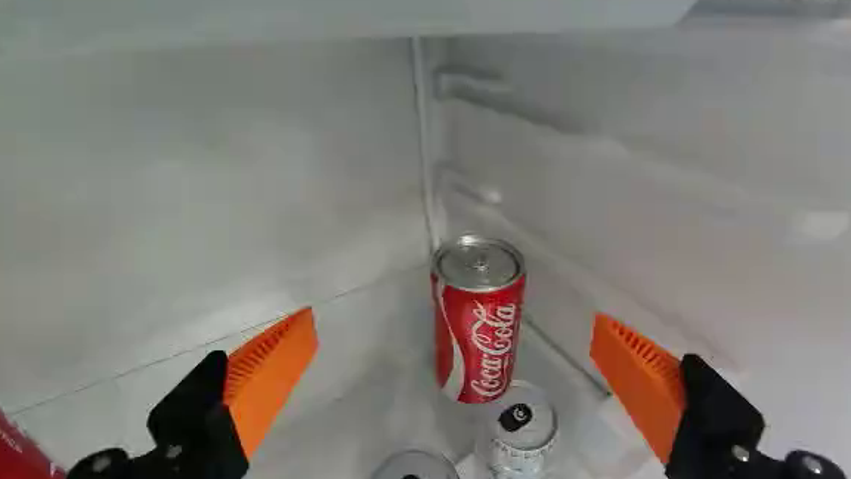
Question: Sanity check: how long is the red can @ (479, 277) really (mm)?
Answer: Approximately 112 millimetres.

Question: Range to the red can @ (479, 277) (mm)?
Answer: Approximately 196 millimetres.

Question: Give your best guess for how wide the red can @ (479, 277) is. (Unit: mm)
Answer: Approximately 49 millimetres.

